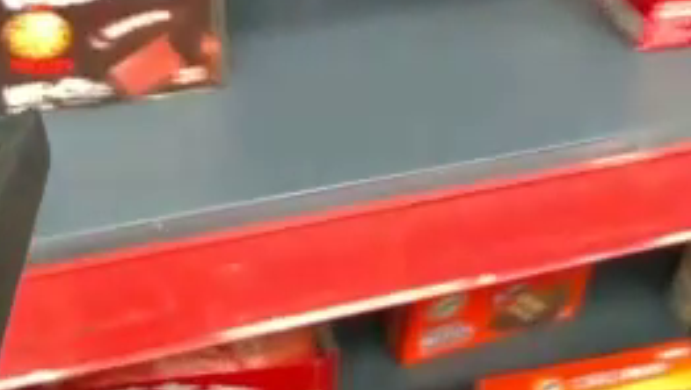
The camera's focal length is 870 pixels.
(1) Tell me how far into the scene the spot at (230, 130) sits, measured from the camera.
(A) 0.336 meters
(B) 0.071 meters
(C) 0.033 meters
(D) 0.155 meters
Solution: A
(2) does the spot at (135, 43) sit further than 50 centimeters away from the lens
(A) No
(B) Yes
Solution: A
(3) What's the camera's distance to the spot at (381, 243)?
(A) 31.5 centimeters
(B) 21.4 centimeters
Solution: A
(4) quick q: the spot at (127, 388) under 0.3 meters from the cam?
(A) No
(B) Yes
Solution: A
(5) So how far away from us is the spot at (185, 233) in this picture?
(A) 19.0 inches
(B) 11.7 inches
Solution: B
